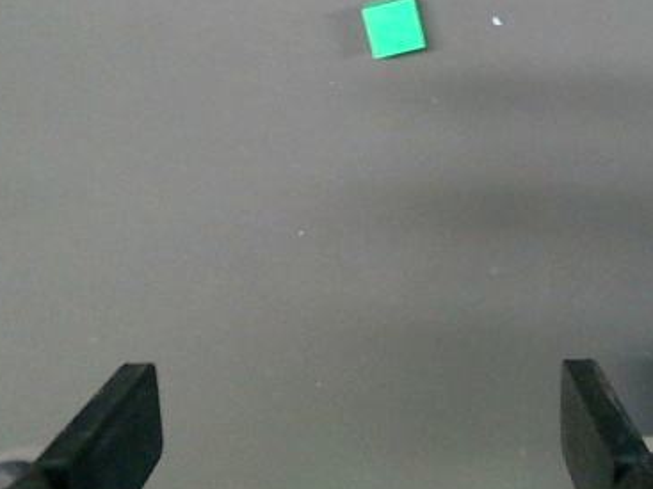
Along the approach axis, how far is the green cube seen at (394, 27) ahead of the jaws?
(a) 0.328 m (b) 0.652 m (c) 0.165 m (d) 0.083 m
a

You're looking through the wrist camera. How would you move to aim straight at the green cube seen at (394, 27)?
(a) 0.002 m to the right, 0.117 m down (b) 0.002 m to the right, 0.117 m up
b

